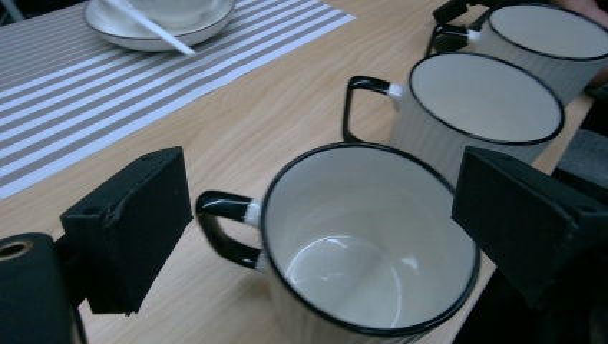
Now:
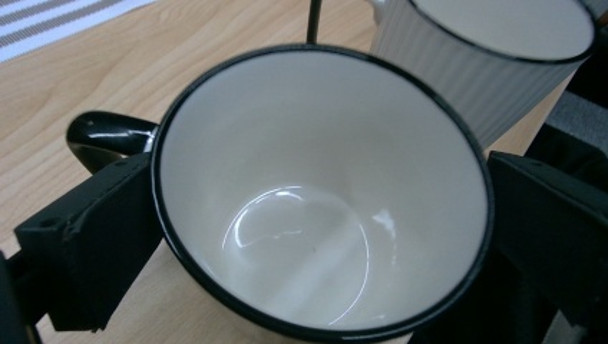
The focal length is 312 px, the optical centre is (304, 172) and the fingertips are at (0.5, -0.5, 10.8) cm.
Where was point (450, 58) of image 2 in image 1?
[450, 142]
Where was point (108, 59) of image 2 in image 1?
[186, 136]
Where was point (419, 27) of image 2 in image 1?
[426, 120]
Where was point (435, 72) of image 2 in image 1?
[439, 153]
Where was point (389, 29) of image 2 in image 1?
[405, 119]
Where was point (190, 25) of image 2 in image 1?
[245, 105]
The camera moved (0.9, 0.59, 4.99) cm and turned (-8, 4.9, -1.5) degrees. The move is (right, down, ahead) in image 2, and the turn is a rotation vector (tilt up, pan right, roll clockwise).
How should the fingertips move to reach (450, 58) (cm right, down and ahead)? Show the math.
Match in image 1: (450, 142)
Lens distortion: small
With the camera's turn undone = (450, 142) rotated by (8, -4.9, 1.5) degrees = (423, 103)
Shift in y = 103 - 58 = 45 px
Pixels from centre = 103 - 172 = -69 px
Depth = (focal length * move down - pixels from centre * move ahead) / shift = (312 * 0.59 - (-69) * 4.99) / 45 = (184.08 - (-344.31)) / 45 = 528.39 / 45 = 11.7 cm
Right of the camera = (x - centre x) * depth / focal length = (450 - 304) * 11.7 / 312 = 5.5 cm
Down from the camera = (y - centre y) * depth / focal length = (58 - 172) * 11.7 / 312 = -4.3 cm
Offset = (right, down, depth) - fingertips = (5.5, -4.3, 11.7) - (0.5, -0.5, 10.8) = (5.0, -3.8, 0.9) cm
Between the fingers? no
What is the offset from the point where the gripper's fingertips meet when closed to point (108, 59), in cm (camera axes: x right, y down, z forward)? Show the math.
Match in image 1: (186, 136)
Lens distortion: small
With the camera's turn undone = (186, 136) rotated by (8, -4.9, 1.5) degrees = (152, 85)
Shift in x = 152 - 108 = 44 px
Pixels from centre = 152 - 304 = -152 px
Depth = (focal length * move right - pixels from centre * move ahead) / shift = (312 * 0.9 - (-152) * 4.99) / 44 = (280.8 - (-758.48)) / 44 = 1039.28 / 44 = 23.6 cm
Right of the camera: about -15.0 cm
Down from the camera: about -8.6 cm
Offset = (right, down, depth) - fingertips = (-15.0, -8.6, 23.6) - (0.5, -0.5, 10.8) = (-15.5, -8.1, 12.8) cm
Between the fingers? no
